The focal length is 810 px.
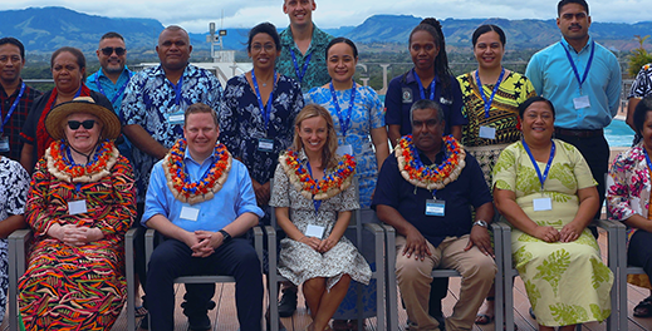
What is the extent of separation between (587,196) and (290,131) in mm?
1581

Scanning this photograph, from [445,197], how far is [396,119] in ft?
1.83

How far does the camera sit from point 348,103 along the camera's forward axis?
14.7ft

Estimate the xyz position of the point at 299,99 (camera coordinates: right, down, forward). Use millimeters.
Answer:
(-149, -365, 4477)

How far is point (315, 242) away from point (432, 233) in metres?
0.61

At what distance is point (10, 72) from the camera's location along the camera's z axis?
457 cm

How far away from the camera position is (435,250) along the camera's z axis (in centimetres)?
422

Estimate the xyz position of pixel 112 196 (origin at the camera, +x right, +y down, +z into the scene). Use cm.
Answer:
(-110, 16, 412)

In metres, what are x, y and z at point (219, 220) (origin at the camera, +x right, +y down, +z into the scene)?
(-0.54, 0.28, 4.08)

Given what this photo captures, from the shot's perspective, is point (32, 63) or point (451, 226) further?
point (32, 63)

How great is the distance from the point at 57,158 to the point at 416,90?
1968 mm

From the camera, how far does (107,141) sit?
423cm

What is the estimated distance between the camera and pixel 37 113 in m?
4.49

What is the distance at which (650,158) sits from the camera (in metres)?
4.35

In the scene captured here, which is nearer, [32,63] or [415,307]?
[415,307]

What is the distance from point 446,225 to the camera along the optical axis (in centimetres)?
426

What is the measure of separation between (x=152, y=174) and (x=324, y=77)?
48.3 inches

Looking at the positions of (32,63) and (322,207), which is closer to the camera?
(322,207)

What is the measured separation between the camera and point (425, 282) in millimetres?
4105

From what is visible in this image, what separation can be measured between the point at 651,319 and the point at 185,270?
108 inches

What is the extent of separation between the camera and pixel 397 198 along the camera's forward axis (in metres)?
4.27
